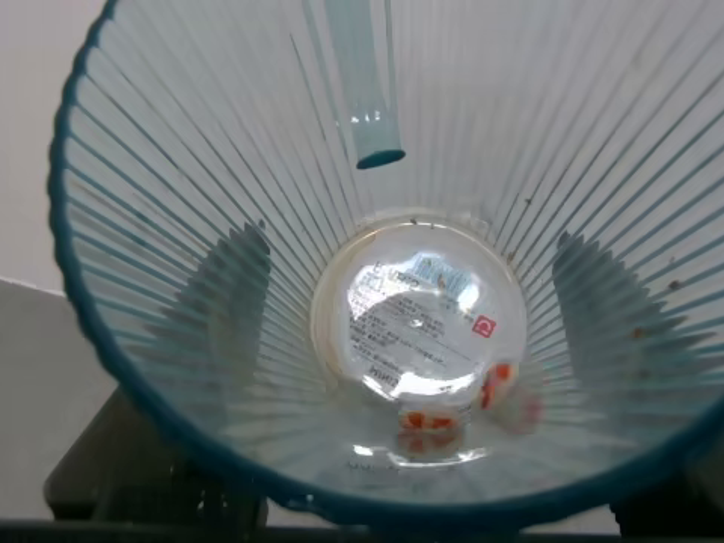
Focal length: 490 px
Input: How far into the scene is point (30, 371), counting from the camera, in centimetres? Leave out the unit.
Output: 59.6
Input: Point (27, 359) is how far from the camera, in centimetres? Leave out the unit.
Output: 61.2
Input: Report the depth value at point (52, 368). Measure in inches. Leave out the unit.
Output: 23.6
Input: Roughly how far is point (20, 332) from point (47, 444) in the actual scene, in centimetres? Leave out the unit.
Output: 20.6
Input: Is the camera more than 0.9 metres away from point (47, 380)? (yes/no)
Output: no
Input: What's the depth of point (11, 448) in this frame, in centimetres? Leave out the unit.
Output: 51.5
